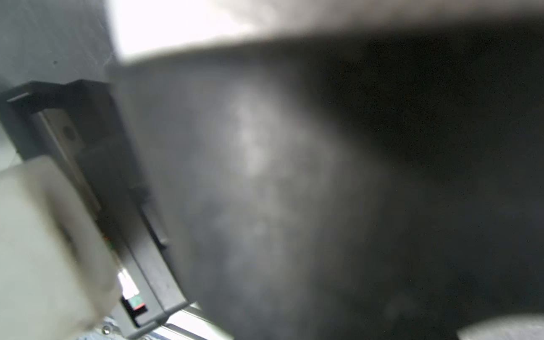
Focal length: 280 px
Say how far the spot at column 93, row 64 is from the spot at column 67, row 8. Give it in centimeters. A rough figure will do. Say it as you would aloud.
five centimetres
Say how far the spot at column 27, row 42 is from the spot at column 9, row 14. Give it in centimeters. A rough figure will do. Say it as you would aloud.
three centimetres
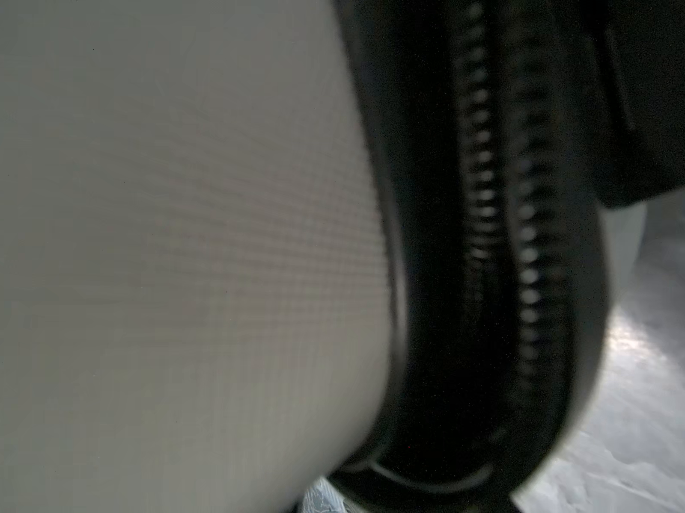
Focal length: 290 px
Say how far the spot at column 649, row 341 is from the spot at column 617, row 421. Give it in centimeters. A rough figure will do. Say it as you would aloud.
four centimetres
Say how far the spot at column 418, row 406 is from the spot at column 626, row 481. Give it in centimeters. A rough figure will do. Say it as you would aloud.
twelve centimetres
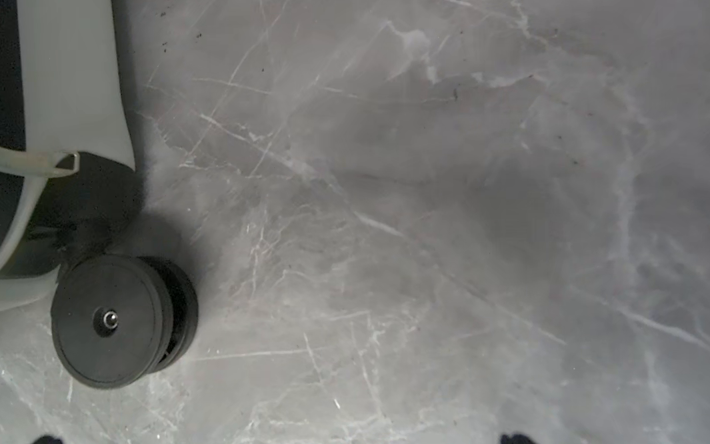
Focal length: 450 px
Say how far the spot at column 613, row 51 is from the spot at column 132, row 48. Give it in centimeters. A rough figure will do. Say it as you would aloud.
twenty-five centimetres
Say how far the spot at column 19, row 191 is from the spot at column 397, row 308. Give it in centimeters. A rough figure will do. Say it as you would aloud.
sixteen centimetres
